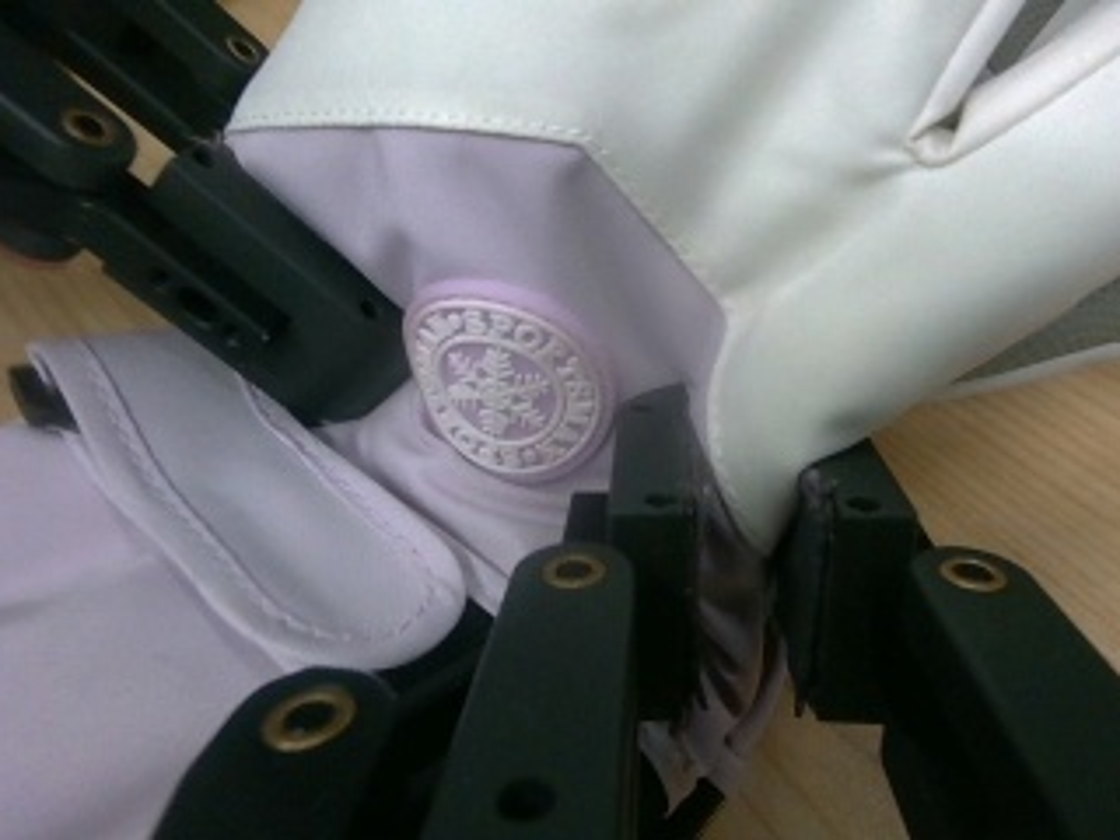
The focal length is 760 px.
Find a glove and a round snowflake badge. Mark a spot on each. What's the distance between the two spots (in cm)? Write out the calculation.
Glove: pixel (736, 474), depth ≈ 8.5 cm
Round snowflake badge: pixel (505, 383), depth ≈ 8.8 cm
Difference in the image plane ≈ 2.8 cm
Depth difference = 8.8 − 8.5 = 0.3 cm
Total distance = √(difference in the image plane² + depth difference²) = √(2.8² + 0.3²) = 2.8 cm
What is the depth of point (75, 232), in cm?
8.9
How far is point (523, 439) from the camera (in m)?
0.092
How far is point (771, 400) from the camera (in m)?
0.082
